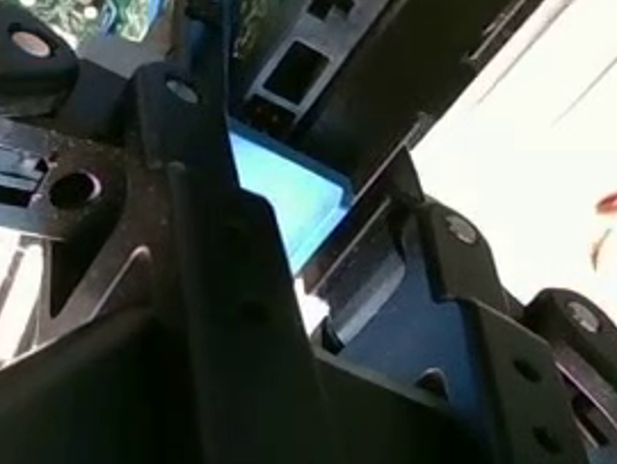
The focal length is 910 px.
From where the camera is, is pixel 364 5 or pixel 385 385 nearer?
pixel 385 385

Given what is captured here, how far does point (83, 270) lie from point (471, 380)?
4.7 cm

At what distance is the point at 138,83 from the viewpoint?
0.369 ft

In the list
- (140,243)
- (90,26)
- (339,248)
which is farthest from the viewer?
(90,26)

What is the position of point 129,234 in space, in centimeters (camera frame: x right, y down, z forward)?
(-2.0, 0.0, 9.8)

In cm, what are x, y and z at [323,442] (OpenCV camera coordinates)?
(0.1, 1.7, 7.5)

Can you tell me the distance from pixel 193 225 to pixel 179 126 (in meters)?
0.02

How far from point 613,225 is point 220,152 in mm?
412

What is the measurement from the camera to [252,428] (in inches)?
2.84

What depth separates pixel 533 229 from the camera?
1.695 ft

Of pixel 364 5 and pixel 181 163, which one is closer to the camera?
pixel 181 163

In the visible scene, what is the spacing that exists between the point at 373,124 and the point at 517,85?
34.5 centimetres

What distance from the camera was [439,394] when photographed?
10.7cm

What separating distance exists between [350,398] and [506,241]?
44.2 centimetres

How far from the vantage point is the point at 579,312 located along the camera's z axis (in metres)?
0.13

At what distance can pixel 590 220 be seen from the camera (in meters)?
0.51

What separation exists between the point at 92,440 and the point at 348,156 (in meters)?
0.08

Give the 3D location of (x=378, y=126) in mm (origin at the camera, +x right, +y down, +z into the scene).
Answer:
(10, -16, 136)

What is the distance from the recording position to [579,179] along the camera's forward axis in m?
0.50

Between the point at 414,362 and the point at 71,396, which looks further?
the point at 414,362

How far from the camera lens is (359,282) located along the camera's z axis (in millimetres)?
133

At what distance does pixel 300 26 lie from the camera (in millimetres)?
127

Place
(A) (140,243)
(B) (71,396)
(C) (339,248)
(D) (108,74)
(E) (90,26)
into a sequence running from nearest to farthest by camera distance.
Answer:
(B) (71,396), (A) (140,243), (D) (108,74), (C) (339,248), (E) (90,26)
